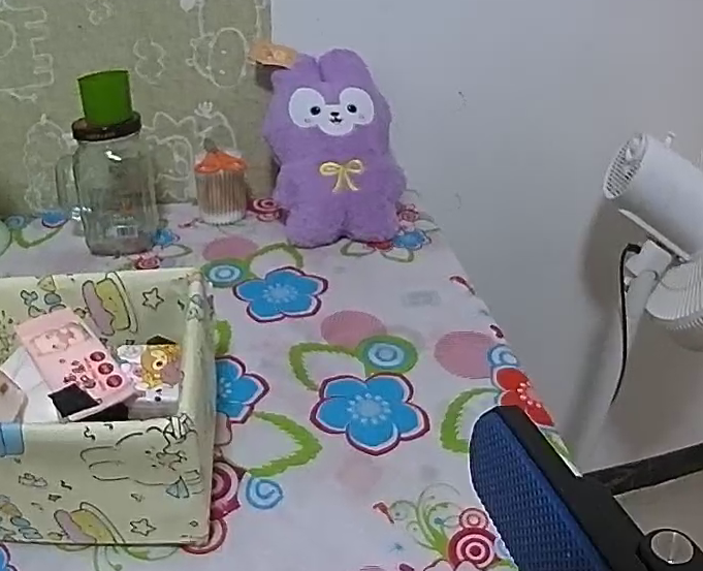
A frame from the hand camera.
Input: Could you estimate how far the purple plush rabbit at (334, 163) is from the camera? No need to be exact. Tell me briefly.
Output: Approximately 0.64 m.
Input: I'm trying to figure out if point (306, 141) or the worktop at (317, 556) is closer to the camera. Which? Tell me briefly.
Output: Closer: the worktop at (317, 556)
Input: Point (349, 329) farther than point (62, 385) by? No need to be exact. Tell me briefly.
Output: Point (349, 329) is 0.22 m farther back.
Input: closer one? point (105, 290) / point (138, 216)
Tell me briefly.
Output: Point (105, 290), by the look of it.
